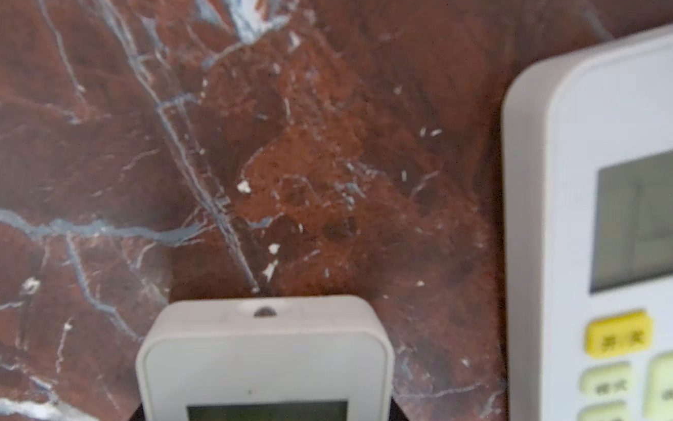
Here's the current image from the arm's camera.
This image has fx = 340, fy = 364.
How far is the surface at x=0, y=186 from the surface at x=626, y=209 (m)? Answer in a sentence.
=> distance from the surface at x=0, y=186 to the surface at x=626, y=209 is roughly 0.127 meters
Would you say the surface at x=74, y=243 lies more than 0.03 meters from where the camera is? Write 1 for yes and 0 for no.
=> 1
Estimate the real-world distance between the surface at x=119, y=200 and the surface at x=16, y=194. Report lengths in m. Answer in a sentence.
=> The vector from the surface at x=119, y=200 to the surface at x=16, y=194 has a length of 0.023 meters.
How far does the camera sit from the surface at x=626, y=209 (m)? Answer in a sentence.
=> The estimated depth of the surface at x=626, y=209 from the camera is 0.073 meters.
